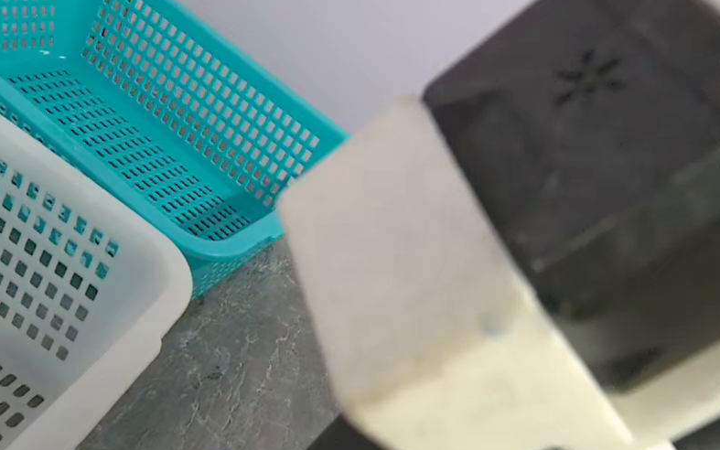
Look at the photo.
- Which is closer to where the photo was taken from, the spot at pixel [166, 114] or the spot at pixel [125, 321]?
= spot at pixel [125, 321]
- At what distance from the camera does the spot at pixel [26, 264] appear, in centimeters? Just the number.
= 32.9
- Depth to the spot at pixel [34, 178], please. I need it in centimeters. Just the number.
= 31.9
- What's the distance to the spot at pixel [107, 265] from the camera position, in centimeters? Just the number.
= 32.1
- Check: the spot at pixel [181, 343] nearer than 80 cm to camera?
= Yep
